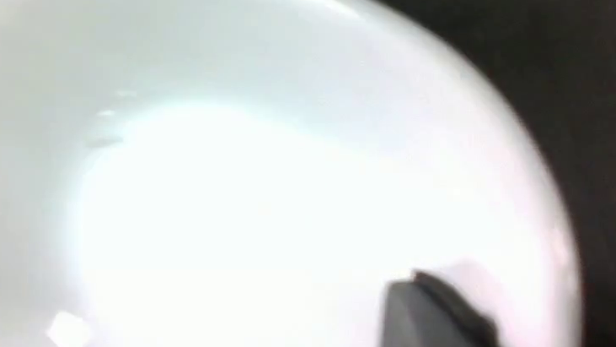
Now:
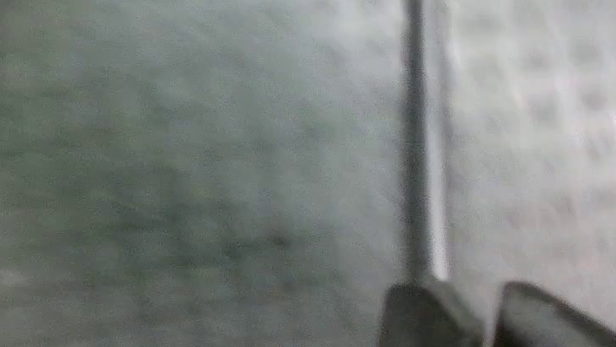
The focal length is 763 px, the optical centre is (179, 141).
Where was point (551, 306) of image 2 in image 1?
on the gripper
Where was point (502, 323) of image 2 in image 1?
on the gripper
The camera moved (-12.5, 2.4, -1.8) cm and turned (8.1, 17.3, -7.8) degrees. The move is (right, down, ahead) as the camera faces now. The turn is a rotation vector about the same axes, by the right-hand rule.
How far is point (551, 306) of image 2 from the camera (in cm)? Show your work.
Same point in image 1: it moves with the camera, so can't triangulate
Depth ≈ 10.0 cm
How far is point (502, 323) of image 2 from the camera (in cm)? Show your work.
Same point in image 1: it moves with the camera, so can't triangulate
Depth ≈ 10.4 cm
